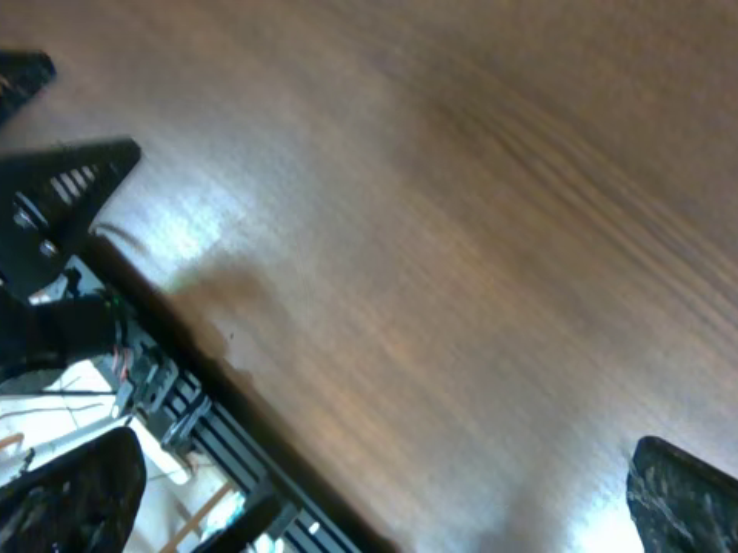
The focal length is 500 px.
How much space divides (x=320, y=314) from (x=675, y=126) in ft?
0.96

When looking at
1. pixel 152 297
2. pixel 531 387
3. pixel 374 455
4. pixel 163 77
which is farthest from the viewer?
pixel 152 297

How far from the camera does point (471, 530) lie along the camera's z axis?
395 mm

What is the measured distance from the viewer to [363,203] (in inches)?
15.55

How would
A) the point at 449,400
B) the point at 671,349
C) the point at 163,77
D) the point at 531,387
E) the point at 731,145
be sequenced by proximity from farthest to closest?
the point at 163,77 > the point at 449,400 > the point at 531,387 > the point at 671,349 > the point at 731,145

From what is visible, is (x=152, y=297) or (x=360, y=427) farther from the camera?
(x=152, y=297)

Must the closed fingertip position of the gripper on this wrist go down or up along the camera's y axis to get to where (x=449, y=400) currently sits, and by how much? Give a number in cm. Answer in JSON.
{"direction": "down", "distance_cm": 6.2}

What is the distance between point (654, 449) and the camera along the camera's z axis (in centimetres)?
8.5

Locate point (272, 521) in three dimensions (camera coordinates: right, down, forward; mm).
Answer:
(-83, 212, 433)

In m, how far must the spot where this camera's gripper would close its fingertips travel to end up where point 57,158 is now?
0.21

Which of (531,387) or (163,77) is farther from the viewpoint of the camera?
(163,77)

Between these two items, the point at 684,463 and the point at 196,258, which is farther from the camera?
the point at 196,258

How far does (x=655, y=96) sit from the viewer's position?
0.30m

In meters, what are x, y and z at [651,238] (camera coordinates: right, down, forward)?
(0.180, -0.024, 0.309)

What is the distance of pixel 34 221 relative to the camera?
8.95 inches

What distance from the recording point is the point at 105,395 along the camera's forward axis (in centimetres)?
53.2

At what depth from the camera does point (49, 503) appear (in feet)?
0.23

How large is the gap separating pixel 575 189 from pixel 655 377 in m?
0.14

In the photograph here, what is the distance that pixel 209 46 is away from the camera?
43.7 centimetres

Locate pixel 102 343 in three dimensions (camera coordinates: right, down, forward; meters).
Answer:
(-0.246, 0.062, 0.470)

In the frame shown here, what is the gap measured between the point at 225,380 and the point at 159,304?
10.5cm

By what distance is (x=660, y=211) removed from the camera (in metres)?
0.30

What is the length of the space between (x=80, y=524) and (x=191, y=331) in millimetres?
437

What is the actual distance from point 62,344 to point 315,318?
0.700 feet

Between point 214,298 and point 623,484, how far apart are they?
1.222ft

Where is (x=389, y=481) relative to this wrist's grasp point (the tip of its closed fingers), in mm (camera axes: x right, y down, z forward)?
(14, 139, 327)

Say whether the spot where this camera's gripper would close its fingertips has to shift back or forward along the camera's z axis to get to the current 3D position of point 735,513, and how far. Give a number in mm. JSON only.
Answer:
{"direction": "back", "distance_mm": 30}
